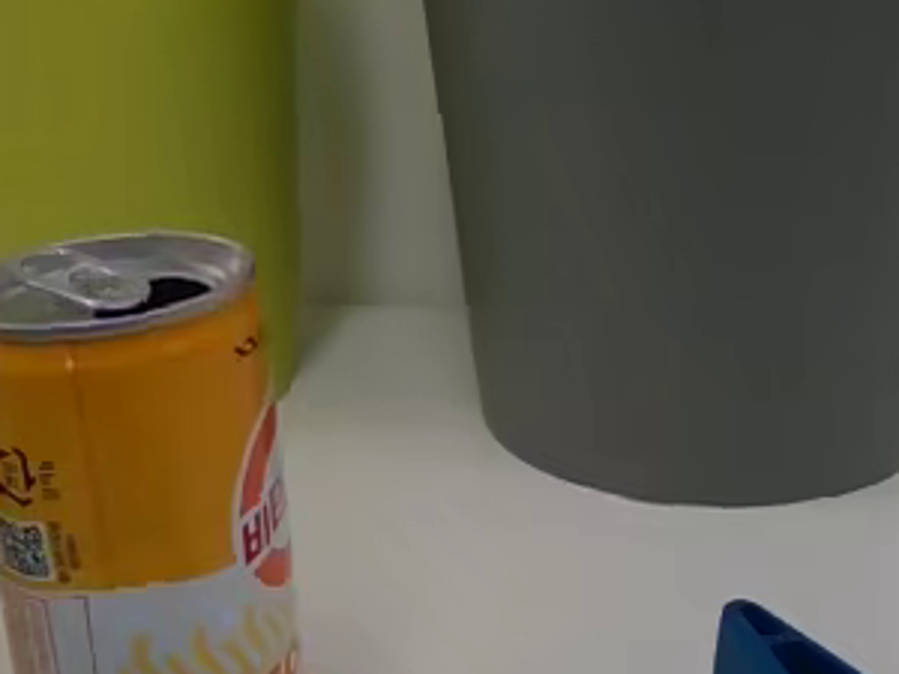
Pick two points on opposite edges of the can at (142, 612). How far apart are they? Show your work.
Physical size ≈ 4.9 cm
Opposite edges: (8, 634), (292, 589)
Apparent size = √((292 - 8)² + (634 - 589)²) = 288 px
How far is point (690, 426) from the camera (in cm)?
36.2
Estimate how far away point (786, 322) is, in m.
0.344
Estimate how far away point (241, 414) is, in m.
0.188
